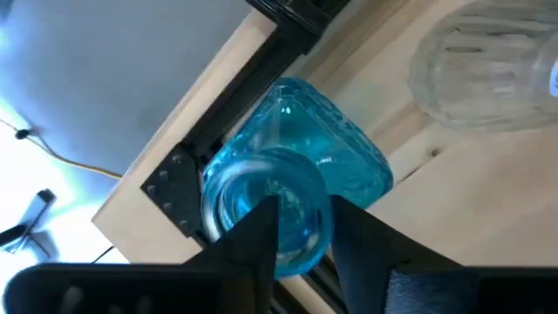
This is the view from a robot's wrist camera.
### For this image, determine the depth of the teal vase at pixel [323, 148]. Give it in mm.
Approx. 117mm.

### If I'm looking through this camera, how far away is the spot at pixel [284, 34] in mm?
Approx. 161mm.

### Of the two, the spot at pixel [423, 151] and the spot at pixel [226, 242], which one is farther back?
The spot at pixel [423, 151].

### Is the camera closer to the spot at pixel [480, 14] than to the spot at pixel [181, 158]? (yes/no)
Yes.

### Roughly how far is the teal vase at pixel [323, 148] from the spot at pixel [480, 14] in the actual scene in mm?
Approx. 129mm.

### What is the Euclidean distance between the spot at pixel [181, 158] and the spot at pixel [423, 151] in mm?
Approx. 170mm.

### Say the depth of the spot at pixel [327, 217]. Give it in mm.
Approx. 100mm.

